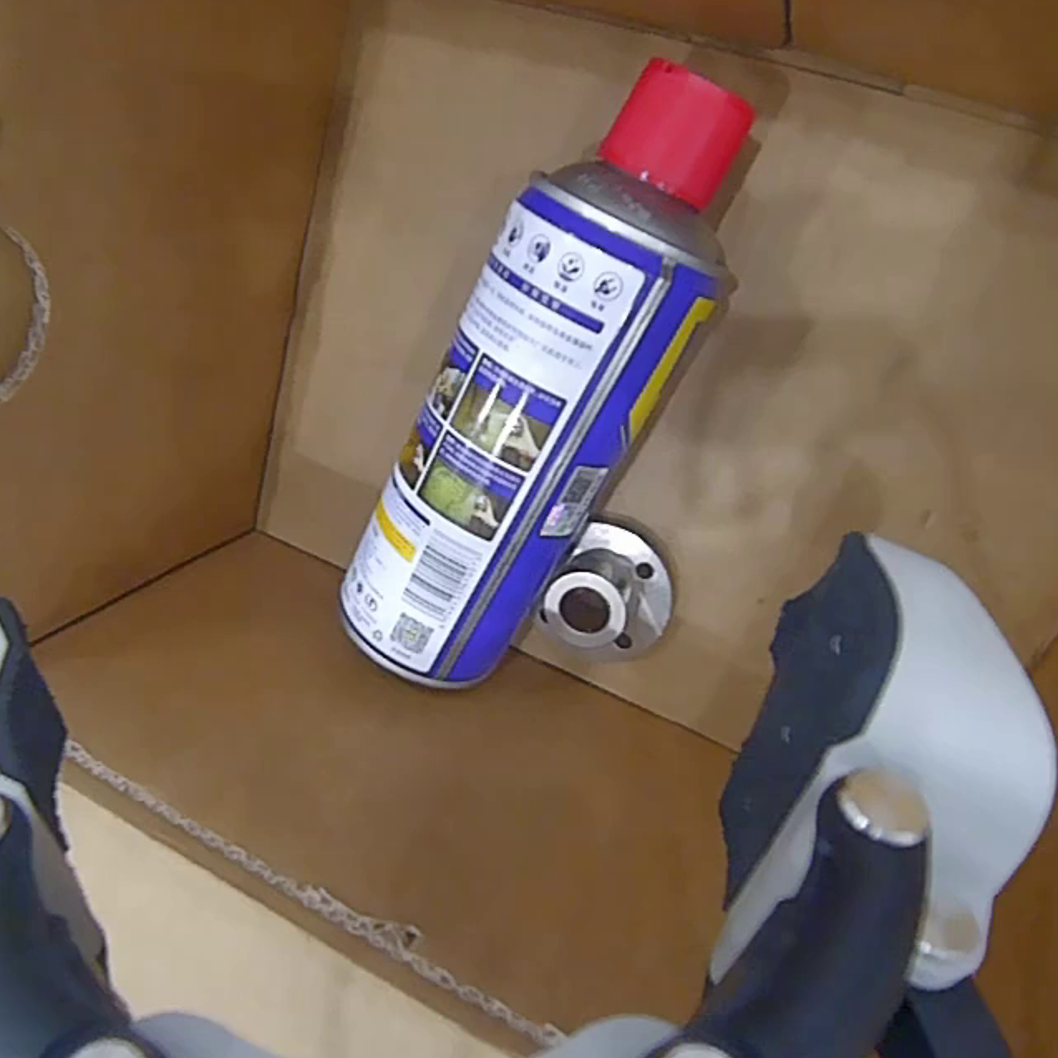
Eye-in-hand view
larger camera distance the blue spray can or the small metal flange: The small metal flange.
approx. length of the blue spray can: 0.20 metres.
true width of the blue spray can: 0.07 metres.
